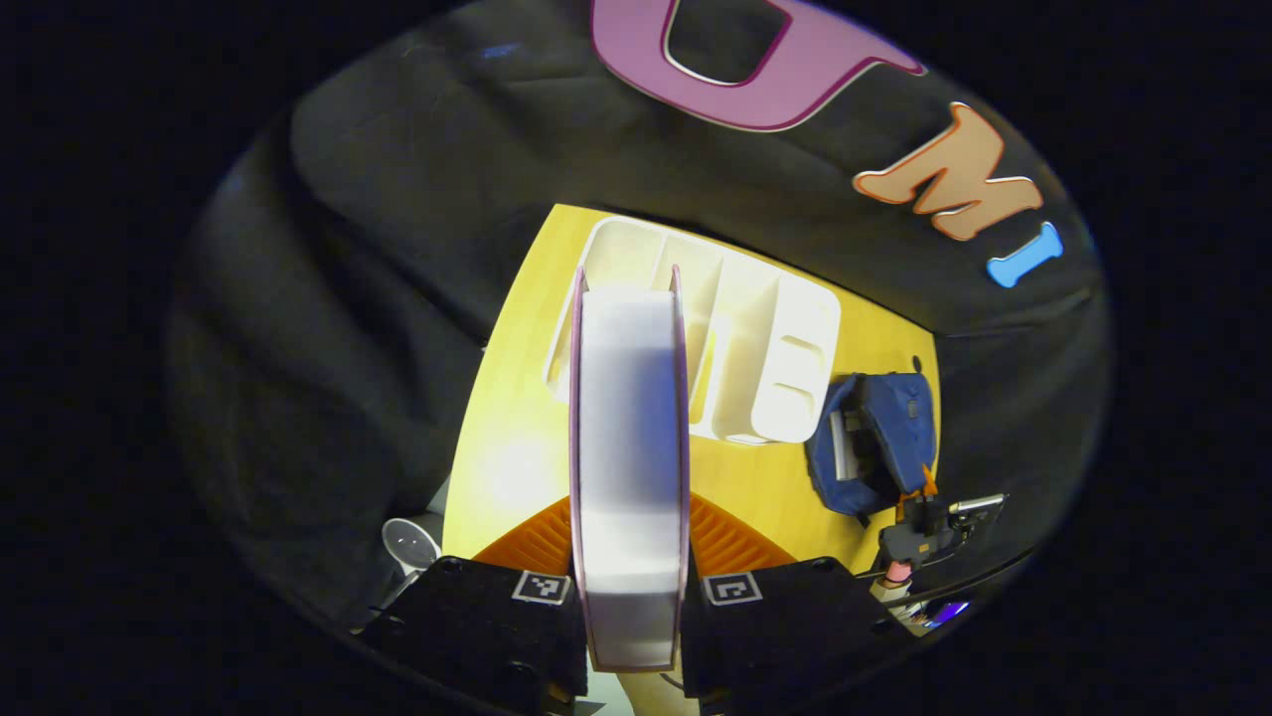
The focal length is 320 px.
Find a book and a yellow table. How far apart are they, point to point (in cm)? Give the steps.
Book: pixel (630, 468), depth ≈ 9.9 cm
Yellow table: pixel (518, 468), depth ≈ 40.1 cm
Difference across the image ≈ 20.8 cm
Depth difference = 40.1 − 9.9 = 30.2 cm
Distance = √(difference across the image² + depth difference²) = √(20.8² + 30.2²) = 36.7 cm
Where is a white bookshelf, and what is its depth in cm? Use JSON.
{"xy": [756, 349], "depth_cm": 39.9}
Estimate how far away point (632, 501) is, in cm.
9.5
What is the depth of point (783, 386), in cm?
35.7
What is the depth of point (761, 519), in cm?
45.2
